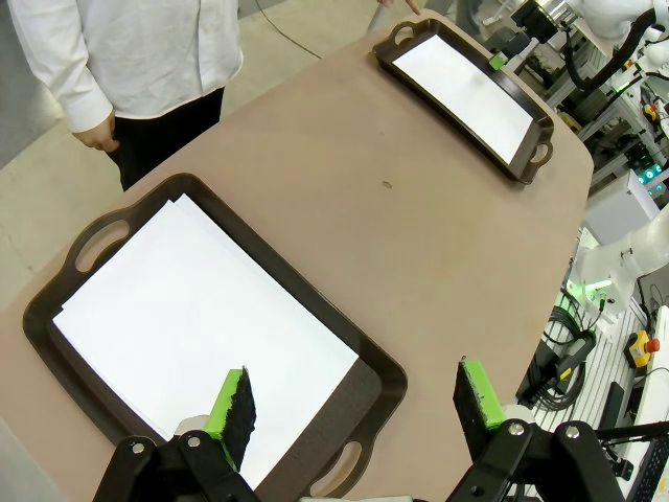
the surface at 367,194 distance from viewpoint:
53.8 cm.
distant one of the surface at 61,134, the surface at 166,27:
The surface at 61,134.
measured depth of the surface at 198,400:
38.0 cm.
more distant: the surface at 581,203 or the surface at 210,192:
The surface at 581,203.
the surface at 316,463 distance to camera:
39.8 cm.
